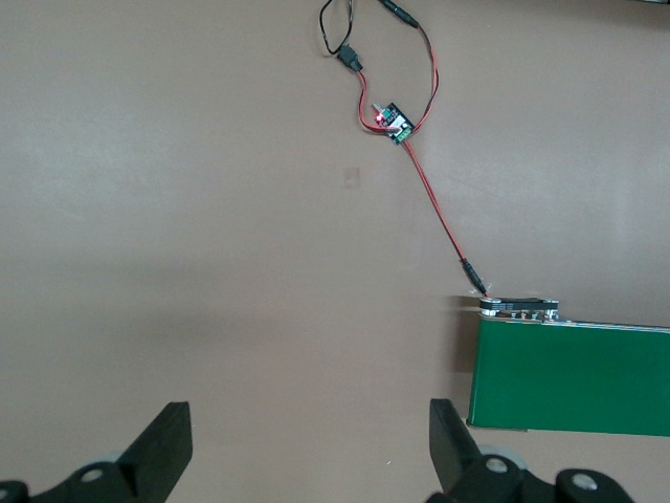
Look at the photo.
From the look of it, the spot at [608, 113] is 22.9 in from the camera.
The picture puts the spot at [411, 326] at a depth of 23.9 in.
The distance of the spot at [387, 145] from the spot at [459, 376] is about 14.3 in.
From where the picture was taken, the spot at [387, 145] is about 22.7 in away.
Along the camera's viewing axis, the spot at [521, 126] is 22.8 in out.
